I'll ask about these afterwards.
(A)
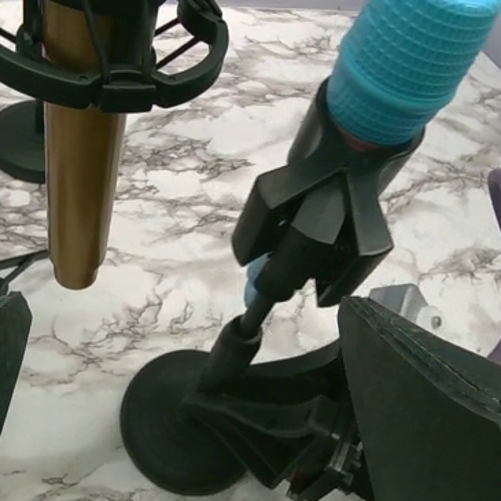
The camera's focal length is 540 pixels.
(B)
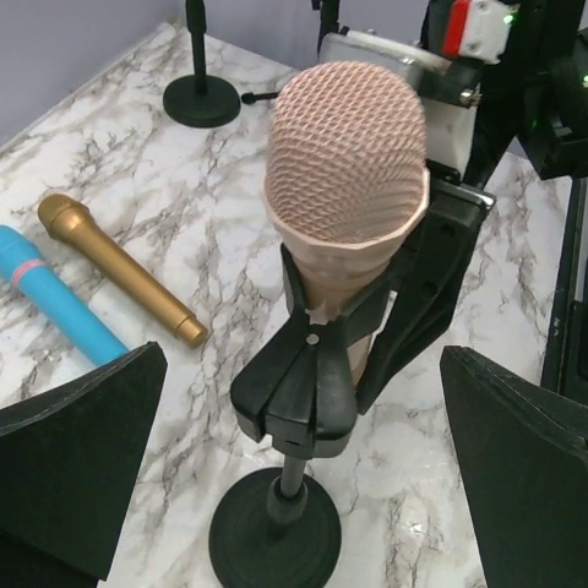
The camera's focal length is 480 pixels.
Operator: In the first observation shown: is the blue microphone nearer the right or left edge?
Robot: right
